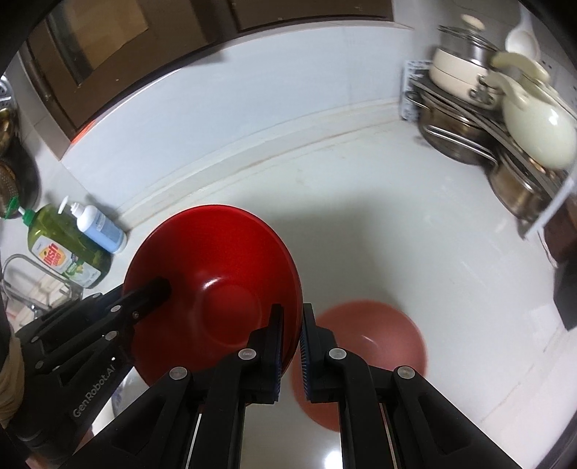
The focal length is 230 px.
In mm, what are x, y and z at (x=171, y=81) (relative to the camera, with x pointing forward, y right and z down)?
(258, -182, -244)

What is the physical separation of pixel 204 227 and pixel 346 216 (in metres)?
0.237

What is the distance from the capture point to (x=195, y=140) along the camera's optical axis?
1.186 feet

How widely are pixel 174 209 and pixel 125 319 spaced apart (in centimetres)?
38.0

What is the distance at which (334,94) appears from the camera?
376mm

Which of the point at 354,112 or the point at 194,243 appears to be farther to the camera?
the point at 354,112

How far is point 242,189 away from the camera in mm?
403

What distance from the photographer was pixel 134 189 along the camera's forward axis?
0.378 metres

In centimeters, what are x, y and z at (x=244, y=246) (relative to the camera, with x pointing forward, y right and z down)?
(13.7, -2.7, 0.7)

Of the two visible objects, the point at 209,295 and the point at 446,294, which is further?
the point at 446,294

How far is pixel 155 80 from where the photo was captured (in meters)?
0.247

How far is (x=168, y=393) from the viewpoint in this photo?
0.049m

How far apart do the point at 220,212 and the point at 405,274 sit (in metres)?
0.240

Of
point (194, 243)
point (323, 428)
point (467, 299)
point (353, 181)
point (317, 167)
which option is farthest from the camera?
point (317, 167)

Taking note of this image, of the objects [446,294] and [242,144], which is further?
[242,144]

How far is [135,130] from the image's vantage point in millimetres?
292

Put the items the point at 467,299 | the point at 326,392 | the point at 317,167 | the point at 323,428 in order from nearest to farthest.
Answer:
the point at 326,392
the point at 323,428
the point at 467,299
the point at 317,167

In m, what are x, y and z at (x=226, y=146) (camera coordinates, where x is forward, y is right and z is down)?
(0.396, -0.118, -0.168)

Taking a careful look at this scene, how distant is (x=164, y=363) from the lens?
0.356ft

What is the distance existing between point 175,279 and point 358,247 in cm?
23.2

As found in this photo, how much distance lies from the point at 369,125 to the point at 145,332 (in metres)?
0.524

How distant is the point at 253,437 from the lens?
7.21 inches

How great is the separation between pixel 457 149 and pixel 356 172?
225 mm
